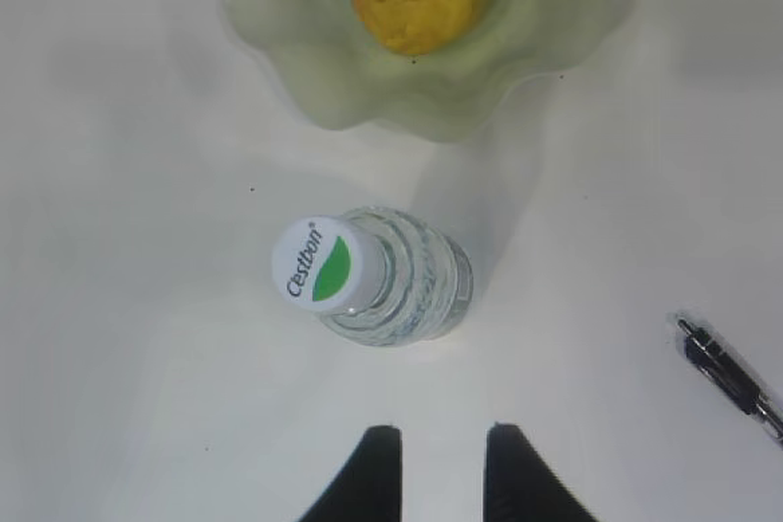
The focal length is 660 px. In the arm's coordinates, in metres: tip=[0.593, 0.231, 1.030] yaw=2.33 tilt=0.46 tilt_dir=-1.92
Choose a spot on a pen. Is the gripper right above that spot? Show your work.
Pen: at (704, 352)
Where the gripper would land: (532, 375)
Offset right in the picture ≈ 0.087 m
Offset up in the picture ≈ 0.015 m
Picture right, in the arm's axes = (cos(yaw), sin(yaw)) = (cos(2.33), sin(2.33)) = (-0.688, 0.725)
Picture up, in the arm's axes = (-sin(yaw), cos(yaw)) = (-0.725, -0.688)
Move = offset right × picture right + offset up × picture up = 0.087 × (-0.688, 0.725) + 0.015 × (-0.725, -0.688) = (-0.071, 0.053) m
Target = tip + move = (0.593, 0.231) + (-0.071, 0.053) = (0.522, 0.284) m
Length of the move = √((-0.071)² + 0.053²) = 0.089 m
Lined up (within 0.02 m)? 0.089 ≥ 0.02, so no
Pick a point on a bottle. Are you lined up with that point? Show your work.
Bottle: at (382, 278)
Where the gripper would land: (532, 375)
Offset right in the picture ≈ -0.039 m
Offset up in the picture ≈ 0.043 m
Picture right, in the arm's axes = (cos(yaw), sin(yaw)) = (cos(2.33), sin(2.33)) = (-0.688, 0.725)
Picture up, in the arm's axes = (-sin(yaw), cos(yaw)) = (-0.725, -0.688)
Move = offset right × picture right + offset up × picture up = -0.039 × (-0.688, 0.725) + 0.043 × (-0.725, -0.688) = (-0.004, -0.058) m
Target = tip + move = (0.593, 0.231) + (-0.004, -0.058) = (0.589, 0.173) m
Length of the move = √((-0.004)² + (-0.058)²) = 0.058 m
Lined up (within 0.02 m)? 0.058 ≥ 0.02, so no
